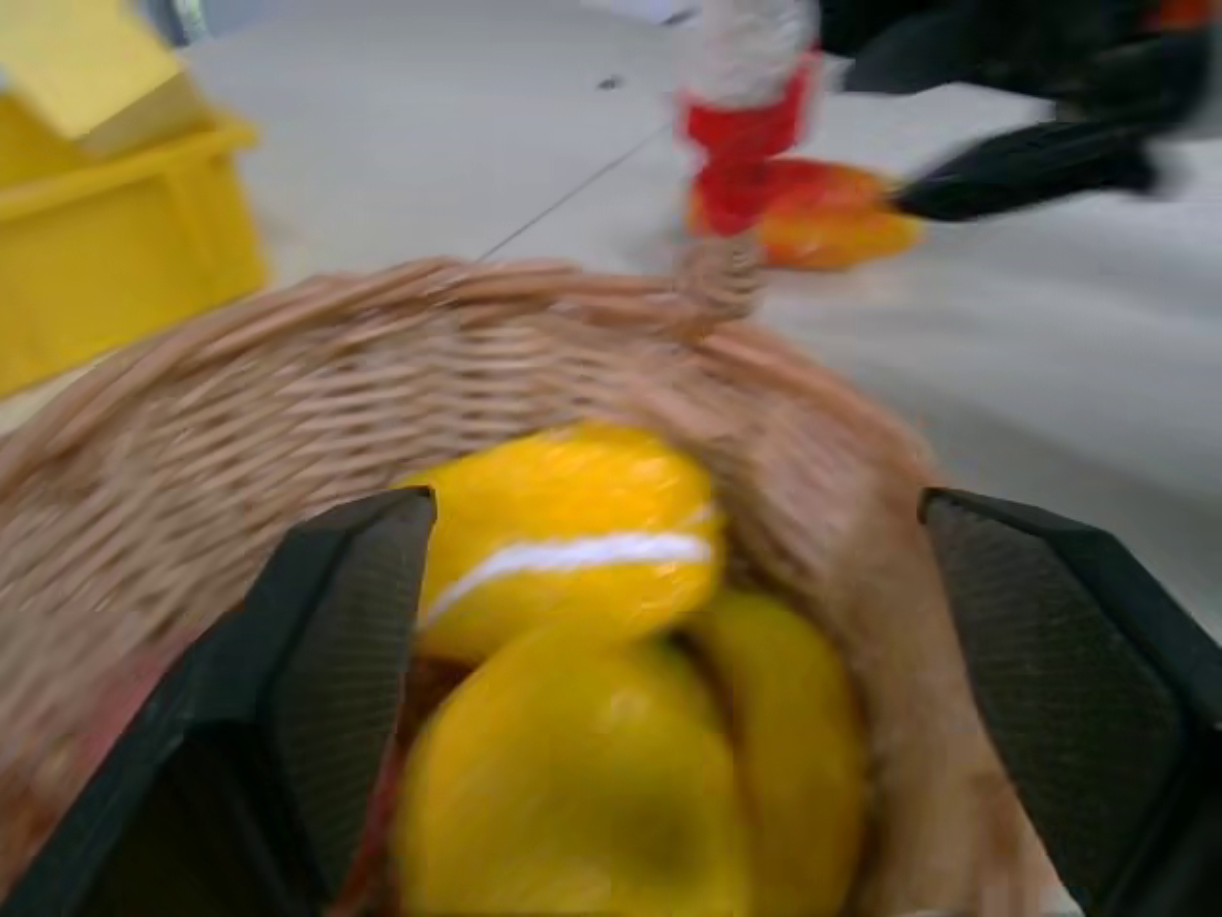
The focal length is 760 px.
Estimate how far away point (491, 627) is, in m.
0.183
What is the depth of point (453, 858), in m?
0.133
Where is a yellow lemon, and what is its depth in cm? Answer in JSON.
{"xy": [569, 788], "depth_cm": 13.9}
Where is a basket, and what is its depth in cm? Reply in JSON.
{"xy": [155, 486], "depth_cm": 18.2}
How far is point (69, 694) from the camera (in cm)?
17.0
